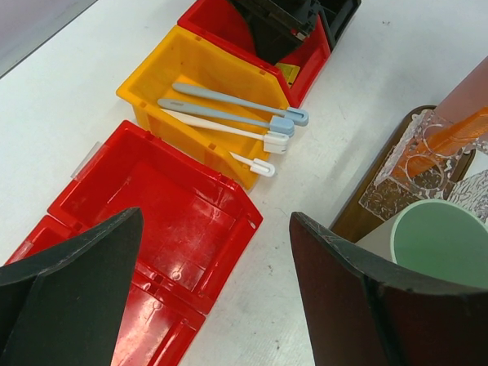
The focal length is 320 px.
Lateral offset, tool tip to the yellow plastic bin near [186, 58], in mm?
left by 49 millimetres
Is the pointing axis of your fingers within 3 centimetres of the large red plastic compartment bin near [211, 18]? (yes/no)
no
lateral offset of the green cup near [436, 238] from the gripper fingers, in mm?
right by 192 millimetres
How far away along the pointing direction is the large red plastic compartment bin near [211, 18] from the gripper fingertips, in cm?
36.8 centimetres
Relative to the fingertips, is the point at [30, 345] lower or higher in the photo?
lower
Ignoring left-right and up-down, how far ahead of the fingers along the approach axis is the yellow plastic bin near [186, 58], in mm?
300 millimetres
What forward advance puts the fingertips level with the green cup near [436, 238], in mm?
60 millimetres
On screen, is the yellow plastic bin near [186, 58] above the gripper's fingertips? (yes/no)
yes
